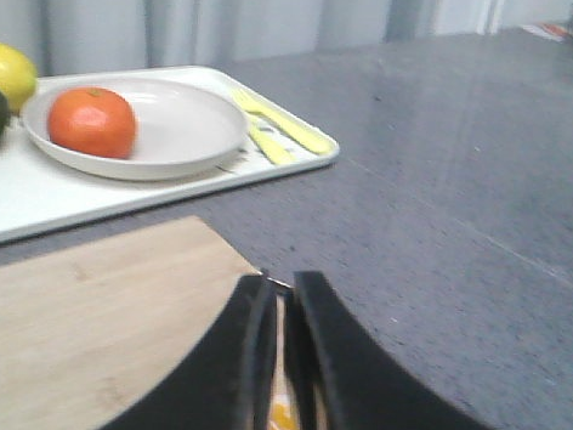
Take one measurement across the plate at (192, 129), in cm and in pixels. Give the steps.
True size ≈ 19.3 cm
Opposite edges: (26, 129), (247, 129)
Apparent size = 247 - 26 = 221 px
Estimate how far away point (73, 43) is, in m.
0.706
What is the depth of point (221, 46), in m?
0.835
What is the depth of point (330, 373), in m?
0.080
